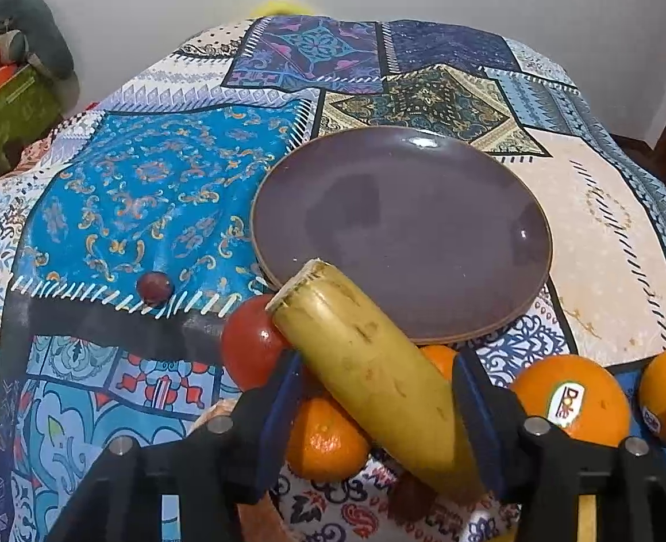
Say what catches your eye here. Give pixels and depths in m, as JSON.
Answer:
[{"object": "dark little fruit", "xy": [155, 288], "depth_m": 0.191}, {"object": "banana", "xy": [373, 374], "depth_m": 0.109}, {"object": "tomato", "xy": [253, 351], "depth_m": 0.137}, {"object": "plate", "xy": [402, 231], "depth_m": 0.224}, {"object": "small orange", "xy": [327, 438], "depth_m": 0.127}]

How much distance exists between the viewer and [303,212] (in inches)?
9.00

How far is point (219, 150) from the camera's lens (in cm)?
28.7

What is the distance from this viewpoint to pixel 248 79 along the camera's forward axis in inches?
14.83

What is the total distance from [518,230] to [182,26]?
1346mm

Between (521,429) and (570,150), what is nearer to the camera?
(521,429)

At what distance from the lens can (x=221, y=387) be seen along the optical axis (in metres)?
0.163

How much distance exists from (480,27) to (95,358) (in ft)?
4.905

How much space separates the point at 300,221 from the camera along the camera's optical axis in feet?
0.730

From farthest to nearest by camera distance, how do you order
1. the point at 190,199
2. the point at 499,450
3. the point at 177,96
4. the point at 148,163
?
the point at 177,96 > the point at 148,163 > the point at 190,199 > the point at 499,450

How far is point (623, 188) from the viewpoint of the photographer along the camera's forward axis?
0.266 metres

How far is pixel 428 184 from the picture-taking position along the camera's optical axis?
0.251m

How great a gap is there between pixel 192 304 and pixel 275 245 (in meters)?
0.059

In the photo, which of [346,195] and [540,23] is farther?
[540,23]

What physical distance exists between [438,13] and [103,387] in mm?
1417

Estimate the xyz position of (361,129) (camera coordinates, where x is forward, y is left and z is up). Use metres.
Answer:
(0.275, -0.022, 0.117)

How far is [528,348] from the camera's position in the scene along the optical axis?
171mm

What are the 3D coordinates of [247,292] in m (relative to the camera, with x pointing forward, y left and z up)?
(0.194, 0.048, -0.012)
